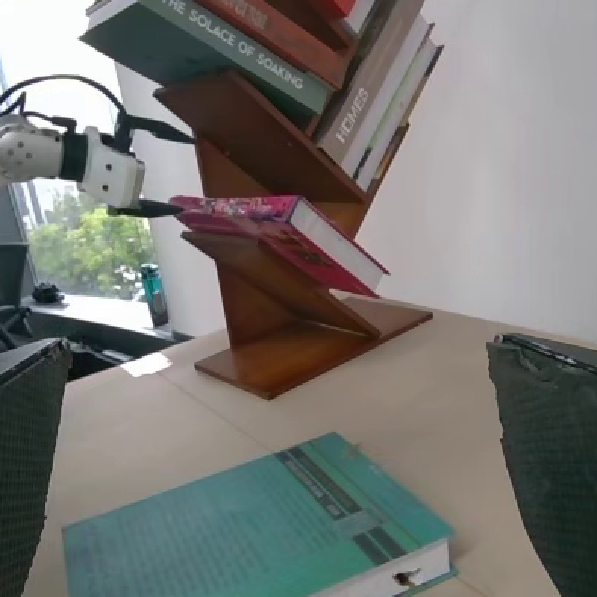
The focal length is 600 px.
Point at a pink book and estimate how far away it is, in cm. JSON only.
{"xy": [290, 226], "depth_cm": 55.6}
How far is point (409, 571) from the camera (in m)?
0.37
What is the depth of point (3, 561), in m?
0.07
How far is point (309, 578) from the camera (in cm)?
36.2
